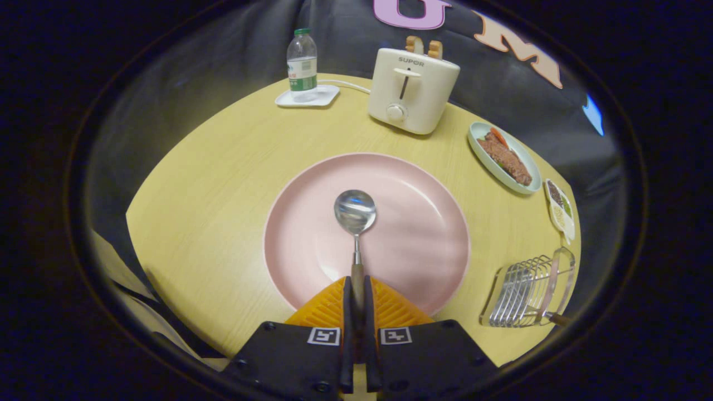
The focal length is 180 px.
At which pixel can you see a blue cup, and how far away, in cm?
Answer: No blue cup in view, so I can't say.
Give the pixel coordinates of a plate.
Answer: (423, 223)
If I drew a straight line from the surface at (270, 116) to the surface at (283, 135), how long would it be?
Answer: Close to 10.4 cm.
